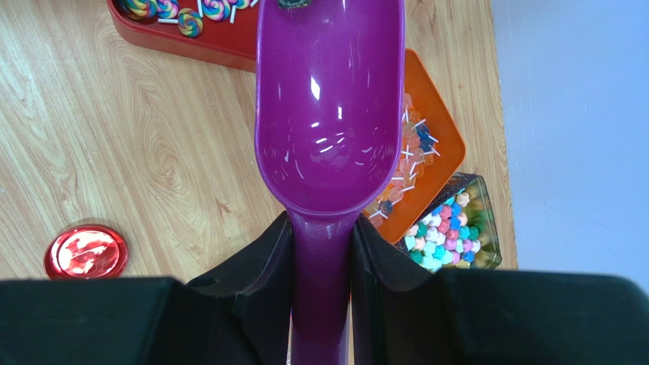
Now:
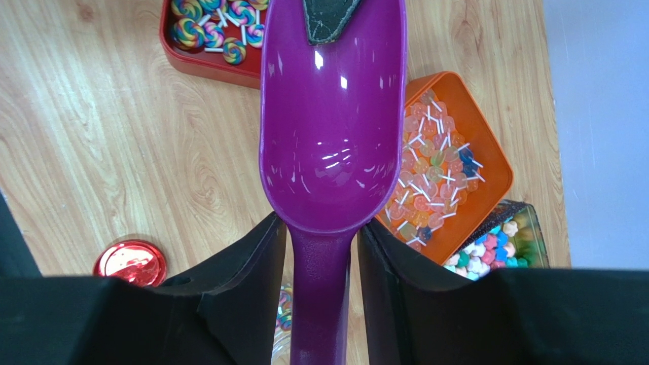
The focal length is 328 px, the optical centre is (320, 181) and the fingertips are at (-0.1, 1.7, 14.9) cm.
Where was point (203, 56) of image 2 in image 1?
[157, 27]
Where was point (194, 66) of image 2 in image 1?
[149, 38]
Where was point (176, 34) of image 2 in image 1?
[125, 2]
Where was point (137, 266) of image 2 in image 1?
[94, 253]
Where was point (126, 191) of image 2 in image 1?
[77, 173]
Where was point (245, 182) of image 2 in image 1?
[208, 161]
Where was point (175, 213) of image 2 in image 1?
[133, 194]
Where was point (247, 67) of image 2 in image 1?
[206, 40]
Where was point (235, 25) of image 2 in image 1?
out of view
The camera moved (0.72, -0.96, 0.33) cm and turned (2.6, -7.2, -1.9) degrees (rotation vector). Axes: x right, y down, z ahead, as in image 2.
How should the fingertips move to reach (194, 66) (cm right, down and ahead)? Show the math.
In image 1: (149, 38)
Lens distortion: small, but there's too little parallax to triangulate reliably
Depth by eye ≈ 30.4 cm
Right of the camera = (x − centre x) × depth ÷ focal length = (194 − 320) × 30.4 ÷ 328 = -11.7 cm
Down from the camera = (y − centre y) × depth ÷ focal length = (66 − 181) × 30.4 ÷ 328 = -10.7 cm
From the fingertips = (right, down, depth) − fingertips = (-11.7, -10.7, 30.4) − (-0.1, 1.7, 14.9) = (-11.6, -12.4, 15.5) cm
Between the fingers? no
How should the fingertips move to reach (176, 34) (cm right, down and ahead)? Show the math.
In image 1: (125, 2)
Lens distortion: small, but there's too little parallax to triangulate reliably
Depth by eye ≈ 30.5 cm
Right of the camera ≈ -13.5 cm
Down from the camera ≈ -13.8 cm
From the fingertips = (right, down, depth) − fingertips = (-13.5, -13.8, 30.5) − (-0.1, 1.7, 14.9) = (-13.4, -15.5, 15.6) cm
Between the fingers? no
